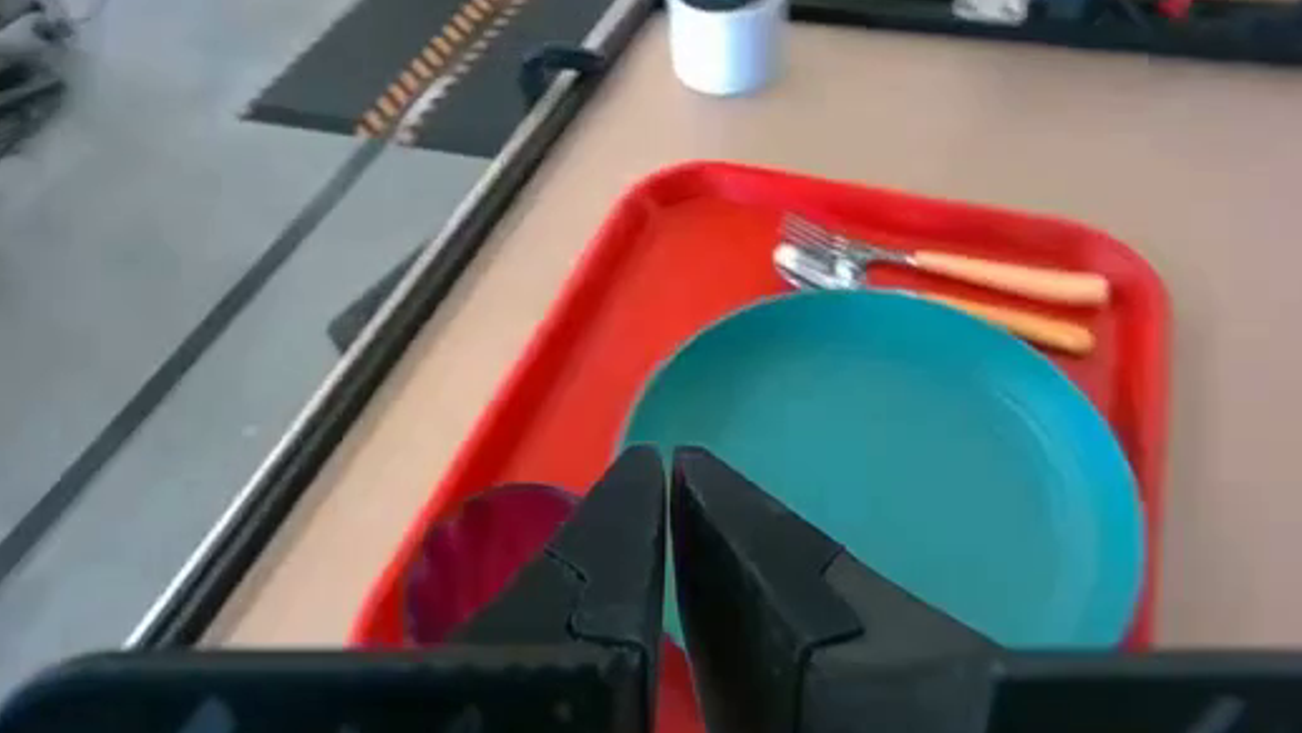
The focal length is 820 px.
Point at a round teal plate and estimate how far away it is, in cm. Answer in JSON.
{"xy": [890, 414], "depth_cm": 45.9}
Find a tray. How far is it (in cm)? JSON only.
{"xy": [671, 268], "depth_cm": 57.8}
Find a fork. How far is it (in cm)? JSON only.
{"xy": [1069, 288], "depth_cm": 49.7}
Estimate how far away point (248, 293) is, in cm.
205.7
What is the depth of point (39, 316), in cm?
214.9
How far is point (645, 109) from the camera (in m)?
0.705
